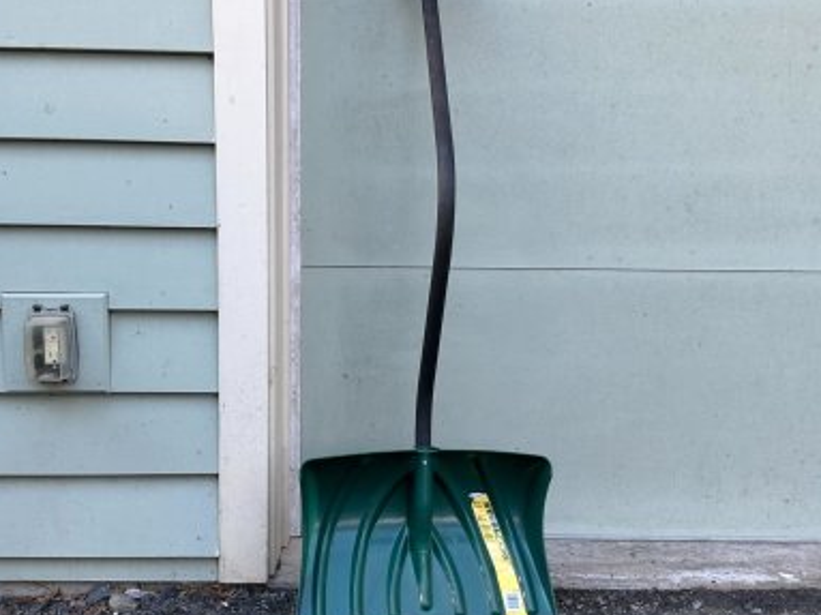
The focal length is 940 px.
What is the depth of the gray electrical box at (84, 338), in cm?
197.7
